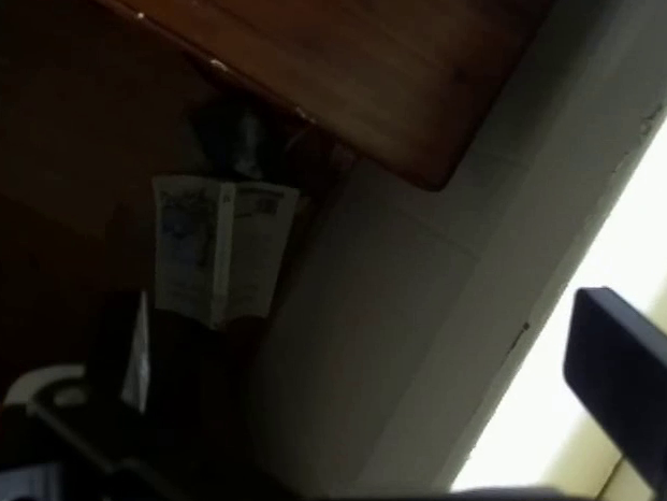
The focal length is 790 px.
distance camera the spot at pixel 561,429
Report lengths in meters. Around 0.50 m.
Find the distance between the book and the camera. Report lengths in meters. Around 1.09 m.
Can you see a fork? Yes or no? No.
